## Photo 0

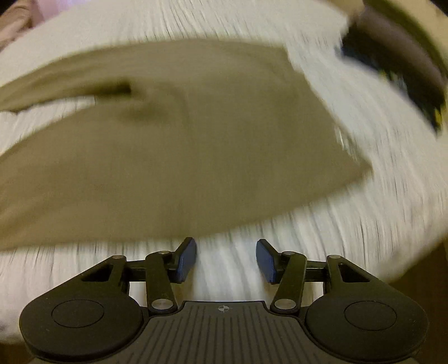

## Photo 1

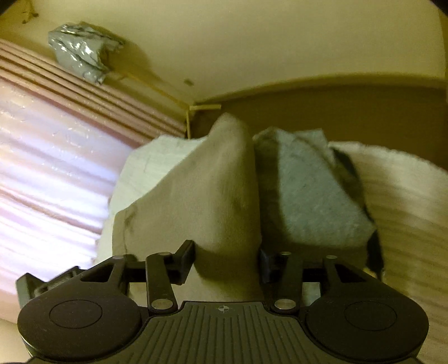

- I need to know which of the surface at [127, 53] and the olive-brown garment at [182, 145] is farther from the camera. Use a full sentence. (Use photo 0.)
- Given the surface at [127, 53] and the olive-brown garment at [182, 145], the farther one from the lens is the surface at [127, 53].
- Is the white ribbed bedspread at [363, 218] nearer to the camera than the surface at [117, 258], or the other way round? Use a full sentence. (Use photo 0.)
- Between the surface at [117, 258] and the white ribbed bedspread at [363, 218], the one that comes first in depth is the surface at [117, 258].
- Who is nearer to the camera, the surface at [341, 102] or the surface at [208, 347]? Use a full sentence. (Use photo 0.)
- In the depth comparison of the surface at [341, 102] and the surface at [208, 347], the closer one is the surface at [208, 347].
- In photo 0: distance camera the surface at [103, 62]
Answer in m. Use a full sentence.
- From where the picture was taken, the surface at [103, 62] is about 0.25 m away.
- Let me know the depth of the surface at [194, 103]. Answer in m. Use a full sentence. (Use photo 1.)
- The camera sees the surface at [194, 103] at a depth of 1.86 m.
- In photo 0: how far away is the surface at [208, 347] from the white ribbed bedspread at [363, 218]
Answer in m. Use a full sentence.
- Measured point to point, the white ribbed bedspread at [363, 218] and the surface at [208, 347] are 0.17 m apart.
